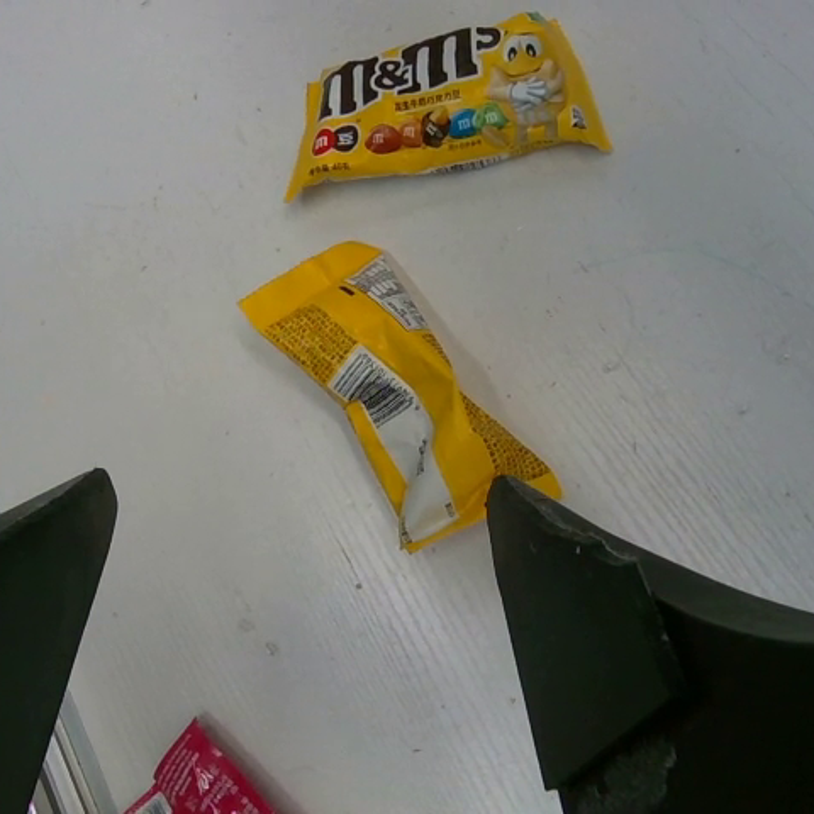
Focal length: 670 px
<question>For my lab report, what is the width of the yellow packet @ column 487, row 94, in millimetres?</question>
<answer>About 51 mm across.</answer>
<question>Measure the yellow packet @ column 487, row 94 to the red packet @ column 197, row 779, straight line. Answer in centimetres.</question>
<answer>That's roughly 30.0 cm.</answer>
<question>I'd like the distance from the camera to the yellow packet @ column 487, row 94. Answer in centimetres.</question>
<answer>The depth is 25.0 cm.</answer>
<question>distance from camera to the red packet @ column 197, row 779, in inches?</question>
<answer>I'd estimate 11.0 in.</answer>
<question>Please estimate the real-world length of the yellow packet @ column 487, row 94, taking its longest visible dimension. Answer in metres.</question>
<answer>Probably 0.115 m.</answer>
